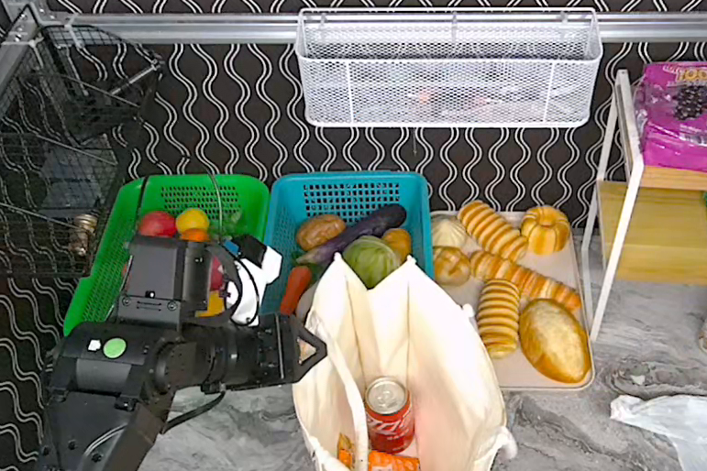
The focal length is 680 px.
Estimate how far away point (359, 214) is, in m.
1.22
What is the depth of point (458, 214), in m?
1.21
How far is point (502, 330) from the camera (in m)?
1.05
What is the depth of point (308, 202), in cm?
119.3
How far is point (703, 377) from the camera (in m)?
1.05
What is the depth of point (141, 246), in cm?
53.8
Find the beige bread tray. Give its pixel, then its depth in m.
(518, 272), 1.128 m
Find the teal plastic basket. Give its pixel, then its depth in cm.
(293, 197), 117.3 cm
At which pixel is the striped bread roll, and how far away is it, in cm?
(499, 303), 109.0 cm
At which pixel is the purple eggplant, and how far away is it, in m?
(390, 216), 1.175 m
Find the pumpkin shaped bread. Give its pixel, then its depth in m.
(546, 230), 1.172 m
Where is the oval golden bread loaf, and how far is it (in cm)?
(552, 336), 102.0 cm
